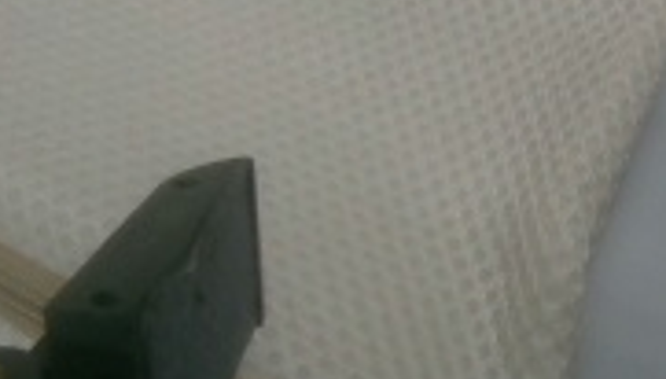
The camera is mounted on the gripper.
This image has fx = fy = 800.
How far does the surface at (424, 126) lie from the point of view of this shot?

15.9 centimeters

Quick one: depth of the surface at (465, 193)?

15.2 centimeters

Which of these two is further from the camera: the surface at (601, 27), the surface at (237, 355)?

The surface at (601, 27)

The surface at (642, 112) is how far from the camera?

15.3 centimeters

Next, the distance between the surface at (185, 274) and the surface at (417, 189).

8.2 centimeters

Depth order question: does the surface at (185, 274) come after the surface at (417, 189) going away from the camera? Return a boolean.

False

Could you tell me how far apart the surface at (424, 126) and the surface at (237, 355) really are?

7.9 centimeters

